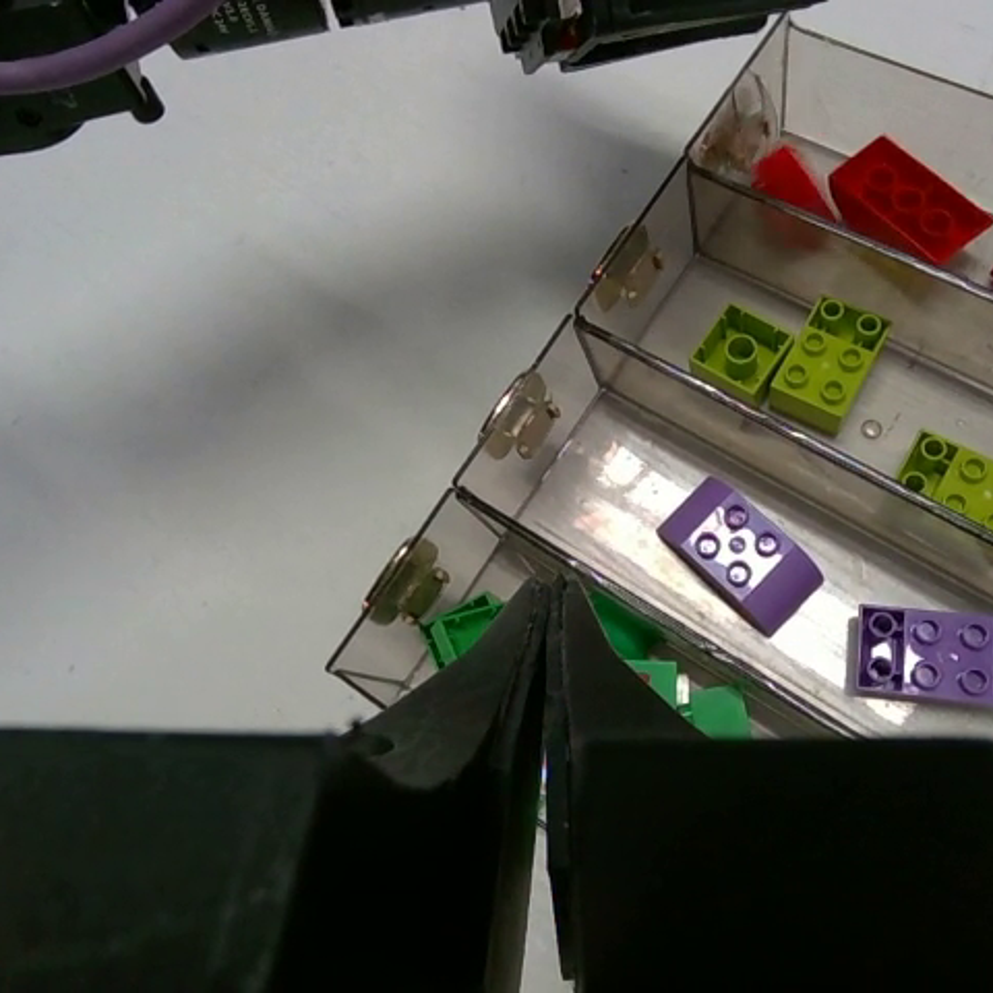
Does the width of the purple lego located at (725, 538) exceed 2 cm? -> yes
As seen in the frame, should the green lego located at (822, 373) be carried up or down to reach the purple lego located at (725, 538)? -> down
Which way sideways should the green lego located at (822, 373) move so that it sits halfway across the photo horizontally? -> left
